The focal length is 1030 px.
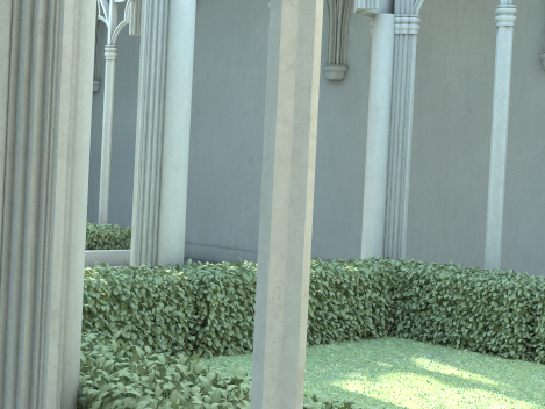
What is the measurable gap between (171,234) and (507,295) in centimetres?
363

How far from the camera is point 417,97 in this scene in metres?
18.6

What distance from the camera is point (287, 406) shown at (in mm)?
3313

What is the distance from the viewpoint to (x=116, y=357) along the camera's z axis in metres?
5.64

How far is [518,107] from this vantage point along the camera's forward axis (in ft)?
56.3

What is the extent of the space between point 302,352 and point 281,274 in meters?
0.26

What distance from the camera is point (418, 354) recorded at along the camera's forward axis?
36.3 feet

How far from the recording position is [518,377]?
1019cm

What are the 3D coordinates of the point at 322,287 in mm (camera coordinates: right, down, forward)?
(540, 906, 11326)

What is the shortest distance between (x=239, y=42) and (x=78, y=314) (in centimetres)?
1760

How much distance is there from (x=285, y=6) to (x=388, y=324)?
9201 mm

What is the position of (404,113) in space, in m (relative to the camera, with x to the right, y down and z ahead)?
(1.71, -1.19, 13.54)

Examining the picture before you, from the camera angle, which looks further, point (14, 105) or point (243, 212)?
point (243, 212)

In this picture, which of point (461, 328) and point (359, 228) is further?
point (359, 228)

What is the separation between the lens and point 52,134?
14.0 feet

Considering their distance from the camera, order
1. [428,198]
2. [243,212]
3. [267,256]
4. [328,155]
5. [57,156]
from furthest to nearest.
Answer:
[243,212] → [328,155] → [428,198] → [57,156] → [267,256]

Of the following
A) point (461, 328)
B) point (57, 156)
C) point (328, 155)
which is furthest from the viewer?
point (328, 155)

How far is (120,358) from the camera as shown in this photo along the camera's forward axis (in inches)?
214

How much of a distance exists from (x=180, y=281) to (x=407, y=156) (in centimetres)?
469

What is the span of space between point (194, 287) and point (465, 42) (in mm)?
9415

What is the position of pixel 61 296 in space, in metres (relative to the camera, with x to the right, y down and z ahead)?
(-0.90, 0.39, 4.35)

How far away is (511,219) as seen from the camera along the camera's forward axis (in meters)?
17.2

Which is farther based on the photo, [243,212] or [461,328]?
[243,212]
